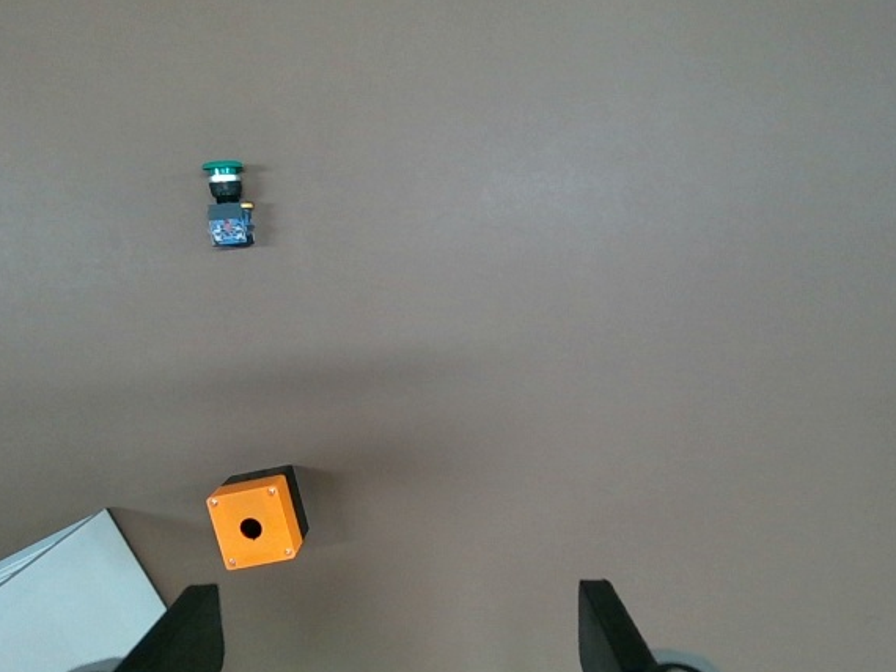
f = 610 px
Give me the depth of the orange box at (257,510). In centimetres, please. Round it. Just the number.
59
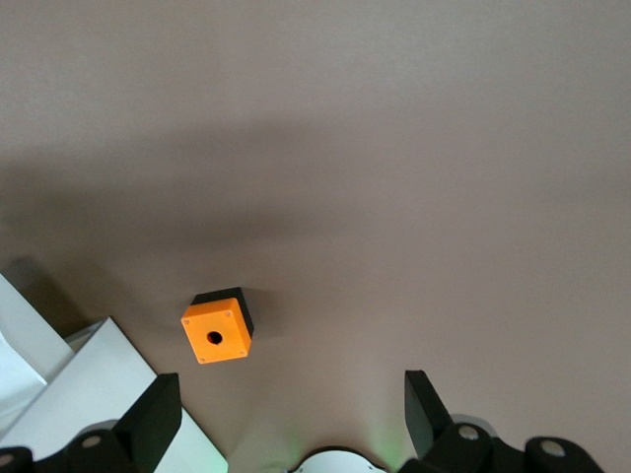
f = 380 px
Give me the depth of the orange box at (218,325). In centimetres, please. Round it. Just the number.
51
